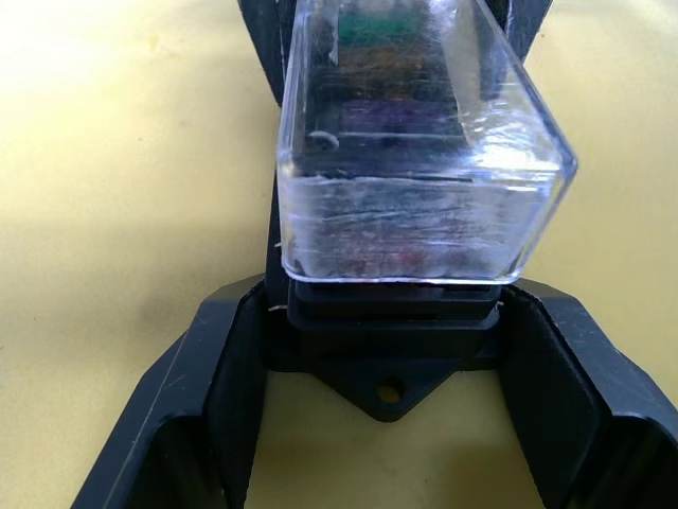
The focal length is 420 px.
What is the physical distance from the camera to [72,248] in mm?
110

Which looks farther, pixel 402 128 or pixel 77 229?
pixel 77 229

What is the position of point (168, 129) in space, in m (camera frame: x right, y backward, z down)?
(-0.056, -0.136, -0.042)

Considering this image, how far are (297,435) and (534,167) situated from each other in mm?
66

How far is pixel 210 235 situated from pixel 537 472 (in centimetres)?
9.1

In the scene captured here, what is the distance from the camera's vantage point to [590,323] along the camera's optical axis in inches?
2.68

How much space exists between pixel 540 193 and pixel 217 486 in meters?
0.07

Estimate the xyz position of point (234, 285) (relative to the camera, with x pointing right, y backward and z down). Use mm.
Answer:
(-21, -85, 6)

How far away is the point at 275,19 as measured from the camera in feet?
0.30

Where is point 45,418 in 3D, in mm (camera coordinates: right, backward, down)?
(-61, -86, 33)

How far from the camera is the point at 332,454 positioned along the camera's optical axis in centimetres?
8.3

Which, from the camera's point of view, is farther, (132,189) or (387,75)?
(132,189)

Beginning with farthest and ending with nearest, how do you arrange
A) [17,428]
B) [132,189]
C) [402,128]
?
[132,189] → [17,428] → [402,128]

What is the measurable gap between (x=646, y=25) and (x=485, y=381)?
0.20 metres

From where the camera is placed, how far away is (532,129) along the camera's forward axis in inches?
2.40

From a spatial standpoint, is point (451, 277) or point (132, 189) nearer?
point (451, 277)

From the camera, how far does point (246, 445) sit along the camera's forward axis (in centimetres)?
7.1

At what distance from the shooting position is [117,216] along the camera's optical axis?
11.6 cm

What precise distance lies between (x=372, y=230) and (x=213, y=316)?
31 millimetres

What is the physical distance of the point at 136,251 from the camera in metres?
0.11

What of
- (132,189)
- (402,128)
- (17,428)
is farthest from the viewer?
(132,189)

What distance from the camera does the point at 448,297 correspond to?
72 millimetres

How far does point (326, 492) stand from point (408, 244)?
0.167ft
